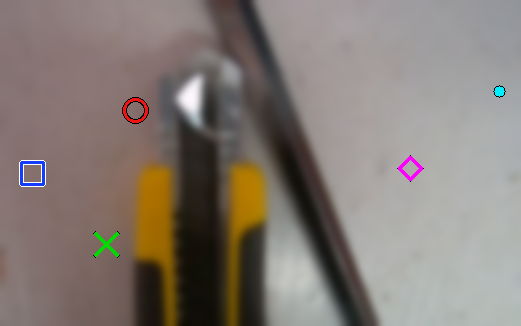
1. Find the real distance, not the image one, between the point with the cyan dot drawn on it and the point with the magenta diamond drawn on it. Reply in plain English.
Around 2.7 centimeters, point to point.
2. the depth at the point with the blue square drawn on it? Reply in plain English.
The camera is 7.4 centimeters from the point with the blue square drawn on it.
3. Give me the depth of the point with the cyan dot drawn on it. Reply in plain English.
Approximately 10.0 centimeters.
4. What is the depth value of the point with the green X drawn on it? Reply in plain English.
Maybe 8.2 centimeters.
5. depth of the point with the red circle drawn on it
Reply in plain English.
About 7.8 centimeters.
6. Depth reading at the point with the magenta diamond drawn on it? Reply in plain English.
The point with the magenta diamond drawn on it sits about 9.8 centimeters away.
